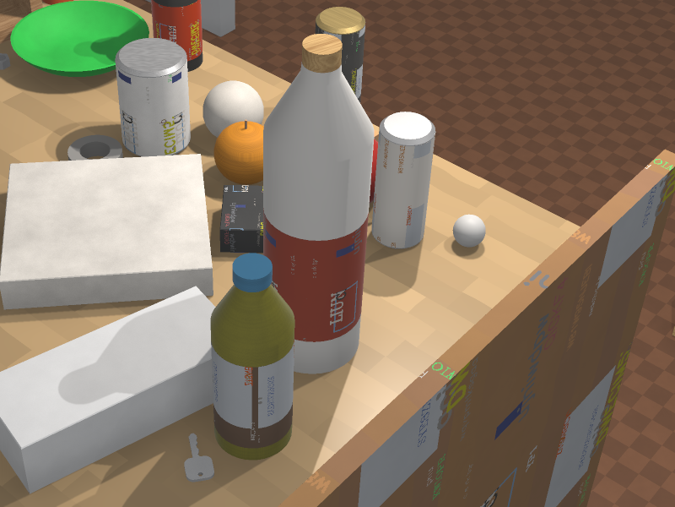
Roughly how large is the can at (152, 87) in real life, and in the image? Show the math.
Physical size ≈ 12.4 cm
Edge pixels: (150, 38), (156, 156)
Size in pixels = √((156 − 150)² + (156 − 38)²) = 118 px
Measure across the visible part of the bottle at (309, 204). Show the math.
Physical size ≈ 8.6 cm
Edge pixels: (263, 204), (369, 204)
Size in pixels = 369 − 263 = 106 px
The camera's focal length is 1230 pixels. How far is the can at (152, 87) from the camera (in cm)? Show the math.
Distance = focal length × physical size ÷ size in pixels = 1230 × 12.4 ÷ 118 = 129.3 cm
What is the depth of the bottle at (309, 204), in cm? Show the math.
Distance = focal length × physical size ÷ size in pixels = 1230 × 8.6 ÷ 106 = 99.8 cm
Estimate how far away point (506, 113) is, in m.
2.955
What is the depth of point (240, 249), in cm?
120.8
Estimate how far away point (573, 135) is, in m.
2.896
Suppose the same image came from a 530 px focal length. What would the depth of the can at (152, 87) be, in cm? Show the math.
Distance = focal length × physical size ÷ size in pixels = 530 × 12.4 ÷ 118 = 55.7 cm
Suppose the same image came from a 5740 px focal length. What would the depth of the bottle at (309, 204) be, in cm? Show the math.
Distance = focal length × physical size ÷ size in pixels = 5740 × 8.6 ÷ 106 = 465.7 cm
